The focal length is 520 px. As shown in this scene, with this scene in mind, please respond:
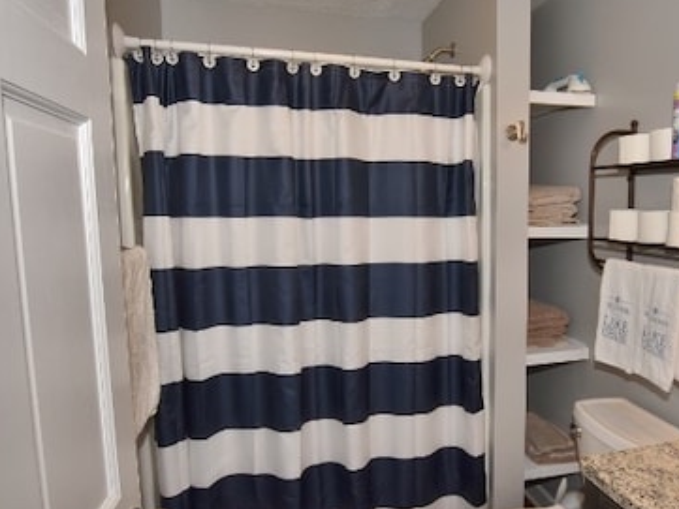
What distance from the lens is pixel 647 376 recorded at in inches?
58.8

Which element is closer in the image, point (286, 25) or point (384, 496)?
point (384, 496)

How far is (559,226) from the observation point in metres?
1.93

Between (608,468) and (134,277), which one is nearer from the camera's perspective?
(608,468)

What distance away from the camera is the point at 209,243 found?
1.78 meters

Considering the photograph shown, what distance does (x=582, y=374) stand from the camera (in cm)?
203

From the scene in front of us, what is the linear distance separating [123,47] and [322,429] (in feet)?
4.53

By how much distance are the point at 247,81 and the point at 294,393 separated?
1050 mm

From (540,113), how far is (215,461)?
1.94 m

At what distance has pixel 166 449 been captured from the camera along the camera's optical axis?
1796 mm

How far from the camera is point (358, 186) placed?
185 centimetres

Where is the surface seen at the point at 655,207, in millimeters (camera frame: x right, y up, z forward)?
(1064, 159, 1592)

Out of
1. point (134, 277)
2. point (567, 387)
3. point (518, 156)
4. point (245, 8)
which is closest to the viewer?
point (134, 277)

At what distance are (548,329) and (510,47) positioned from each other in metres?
1.10

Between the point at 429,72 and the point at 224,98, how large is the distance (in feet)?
2.29

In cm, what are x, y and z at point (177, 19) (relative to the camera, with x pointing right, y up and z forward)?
(-71, 107, 257)

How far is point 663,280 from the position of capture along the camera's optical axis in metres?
1.45

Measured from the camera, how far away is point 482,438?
1.93 m

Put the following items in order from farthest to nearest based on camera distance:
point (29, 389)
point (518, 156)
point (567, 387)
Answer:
point (567, 387), point (518, 156), point (29, 389)

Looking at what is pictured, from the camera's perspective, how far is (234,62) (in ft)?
5.77

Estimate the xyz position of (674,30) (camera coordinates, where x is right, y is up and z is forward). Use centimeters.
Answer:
(105, 71, 149)

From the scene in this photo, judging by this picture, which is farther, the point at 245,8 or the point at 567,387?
the point at 245,8

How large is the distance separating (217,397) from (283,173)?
78 centimetres
